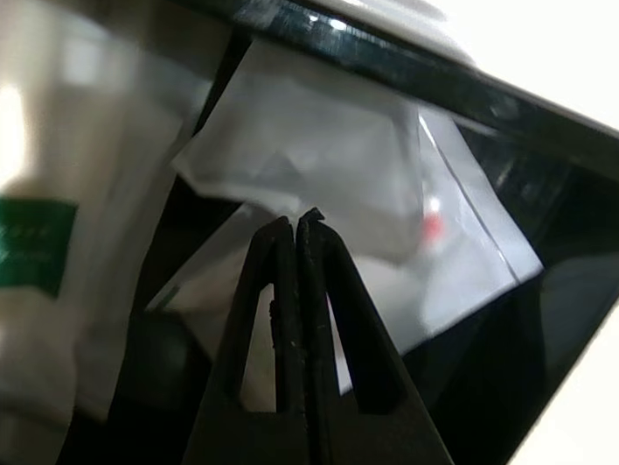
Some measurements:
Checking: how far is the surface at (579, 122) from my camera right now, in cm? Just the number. 11.6
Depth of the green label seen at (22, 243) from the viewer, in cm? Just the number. 14.3
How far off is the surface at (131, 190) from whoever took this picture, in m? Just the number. 0.148
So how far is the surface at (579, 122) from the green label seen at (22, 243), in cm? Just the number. 13.2
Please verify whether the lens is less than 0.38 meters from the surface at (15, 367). yes
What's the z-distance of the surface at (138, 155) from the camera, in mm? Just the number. 146
